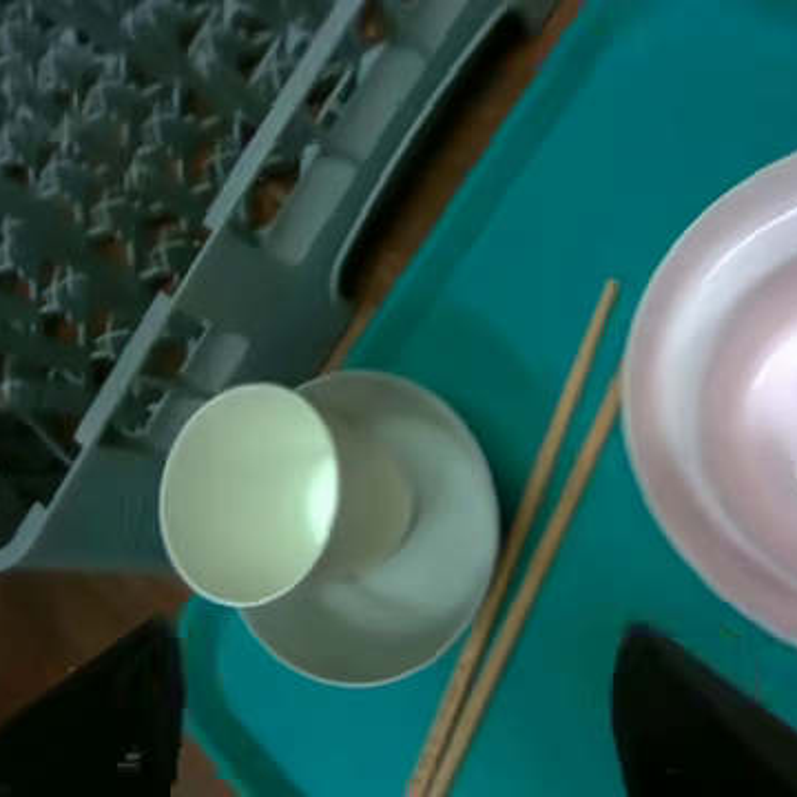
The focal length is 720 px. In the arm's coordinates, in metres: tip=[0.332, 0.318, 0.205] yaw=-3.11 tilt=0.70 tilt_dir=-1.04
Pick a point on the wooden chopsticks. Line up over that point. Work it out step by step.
Wooden chopsticks: pixel (545, 532)
Going straight down, the gripper lands at: (590, 571)
Gap right in the picture ≈ -0.018 m
Gap up in the picture ≈ 0.016 m
Picture right, in the arm's axes = (cos(yaw), sin(yaw)) = (cos(-3.11), sin(-3.11)) = (-1.000, -0.032)
Picture up, in the arm's axes = (-sin(yaw), cos(yaw)) = (0.032, -1.000)
Move = gap right × picture right + gap up × picture up = -0.018 × (-1.000, -0.032) + 0.016 × (0.032, -1.000) = (0.019, -0.015) m
Goal = tip + move = (0.332, 0.318) + (0.019, -0.015) = (0.351, 0.303) m
Distance to move = √(0.019² + (-0.015)²) = 0.024 m
Already lined up (within 0.02 m)? 0.024 ≥ 0.02, so no
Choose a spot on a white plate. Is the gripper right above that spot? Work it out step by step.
White plate: pixel (678, 543)
Going straight down, the gripper lands at: (590, 571)
Gap right in the picture ≈ 0.032 m
Gap up in the picture ≈ 0.012 m
Picture right, in the arm's axes = (cos(yaw), sin(yaw)) = (cos(-3.11), sin(-3.11)) = (-1.000, -0.032)
Picture up, in the arm's axes = (-sin(yaw), cos(yaw)) = (0.032, -1.000)
Move = gap right × picture right + gap up × picture up = 0.032 × (-1.000, -0.032) + 0.012 × (0.032, -1.000) = (-0.032, -0.013) m
Goal = tip + move = (0.332, 0.318) + (-0.032, -0.013) = (0.300, 0.305) m
Distance to move = √((-0.032)² + (-0.013)²) = 0.035 m
Lined up (within 0.02 m)? 0.035 ≥ 0.02, so no
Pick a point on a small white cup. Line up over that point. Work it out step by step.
Small white cup: pixel (251, 492)
Going straight down, the gripper lands at: (590, 571)
Gap right in the picture ≈ -0.105 m
Gap up in the picture ≈ 0.028 m
Picture right, in the arm's axes = (cos(yaw), sin(yaw)) = (cos(-3.11), sin(-3.11)) = (-1.000, -0.032)
Picture up, in the arm's axes = (-sin(yaw), cos(yaw)) = (0.032, -1.000)
Move = gap right × picture right + gap up × picture up = -0.105 × (-1.000, -0.032) + 0.028 × (0.032, -1.000) = (0.106, -0.025) m
Goal = tip + move = (0.332, 0.318) + (0.106, -0.025) = (0.438, 0.293) m
Distance to move = √(0.106² + (-0.025)²) = 0.109 m
Already lined up (within 0.02 m)? 0.109 ≥ 0.02, so no
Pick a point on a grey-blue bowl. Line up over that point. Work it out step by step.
Grey-blue bowl: pixel (423, 587)
Going straight down, the gripper lands at: (590, 571)
Gap right in the picture ≈ -0.069 m
Gap up in the picture ≈ -0.009 m
Picture right, in the arm's axes = (cos(yaw), sin(yaw)) = (cos(-3.11), sin(-3.11)) = (-1.000, -0.032)
Picture up, in the arm's axes = (-sin(yaw), cos(yaw)) = (0.032, -1.000)
Move = gap right × picture right + gap up × picture up = -0.069 × (-1.000, -0.032) + (-0.009) × (0.032, -1.000) = (0.069, 0.011) m
Goal = tip + move = (0.332, 0.318) + (0.069, 0.011) = (0.401, 0.329) m
Distance to move = √(0.069² + 0.011²) = 0.070 m
Already lined up (within 0.02 m)? 0.070 ≥ 0.02, so no
